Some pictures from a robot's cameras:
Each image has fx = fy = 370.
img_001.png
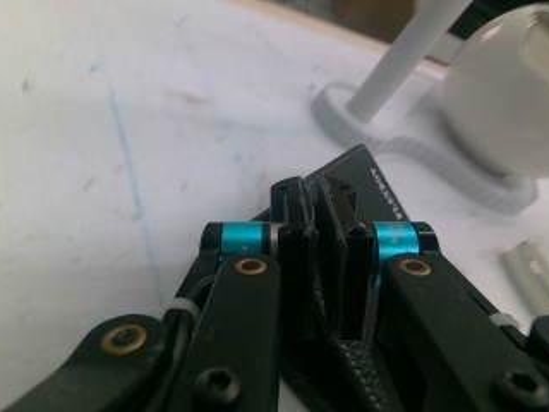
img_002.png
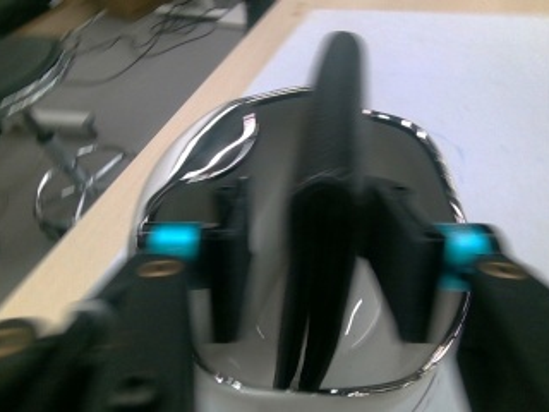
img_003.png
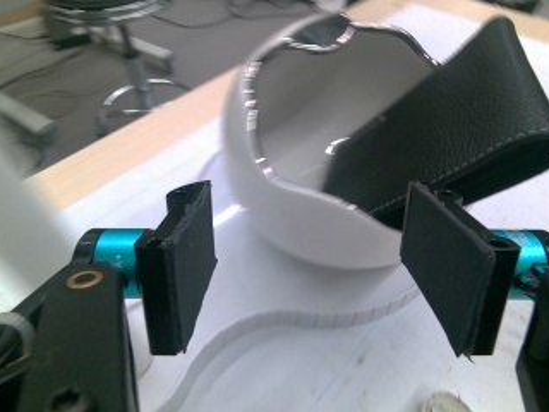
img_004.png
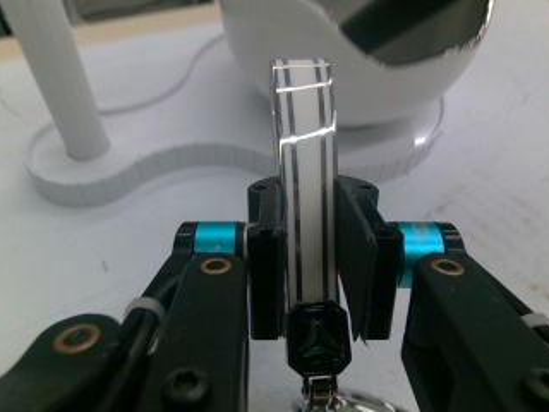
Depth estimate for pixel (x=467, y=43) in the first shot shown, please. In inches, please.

Roughly 11.3 inches

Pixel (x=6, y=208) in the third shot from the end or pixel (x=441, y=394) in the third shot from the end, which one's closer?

Pixel (x=441, y=394) in the third shot from the end

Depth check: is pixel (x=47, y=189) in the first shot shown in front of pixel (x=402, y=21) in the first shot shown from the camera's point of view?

Yep

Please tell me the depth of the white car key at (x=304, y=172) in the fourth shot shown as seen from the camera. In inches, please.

Roughly 4.2 inches

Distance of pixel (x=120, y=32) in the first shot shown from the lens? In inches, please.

Roughly 7.9 inches

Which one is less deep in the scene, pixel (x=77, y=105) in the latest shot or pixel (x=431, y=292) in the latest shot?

Pixel (x=431, y=292) in the latest shot

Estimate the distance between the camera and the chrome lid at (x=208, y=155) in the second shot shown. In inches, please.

Roughly 5.1 inches

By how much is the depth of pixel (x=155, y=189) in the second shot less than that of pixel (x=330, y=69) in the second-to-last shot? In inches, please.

3.7 inches

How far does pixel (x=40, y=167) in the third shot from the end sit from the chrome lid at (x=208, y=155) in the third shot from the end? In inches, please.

Roughly 60.5 inches

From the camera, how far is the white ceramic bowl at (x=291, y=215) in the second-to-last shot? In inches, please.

Roughly 6.3 inches

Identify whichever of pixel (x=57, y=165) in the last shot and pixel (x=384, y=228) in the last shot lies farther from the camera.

Pixel (x=57, y=165) in the last shot

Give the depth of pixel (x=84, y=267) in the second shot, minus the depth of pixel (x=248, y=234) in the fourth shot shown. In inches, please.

7.5 inches

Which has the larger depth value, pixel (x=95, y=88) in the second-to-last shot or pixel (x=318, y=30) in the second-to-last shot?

Pixel (x=95, y=88) in the second-to-last shot

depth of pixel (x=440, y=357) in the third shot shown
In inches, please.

Roughly 7.5 inches

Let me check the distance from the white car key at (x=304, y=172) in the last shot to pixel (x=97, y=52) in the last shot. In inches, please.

Roughly 9.3 inches

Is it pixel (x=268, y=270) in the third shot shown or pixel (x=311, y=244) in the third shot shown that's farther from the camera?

Pixel (x=268, y=270) in the third shot shown

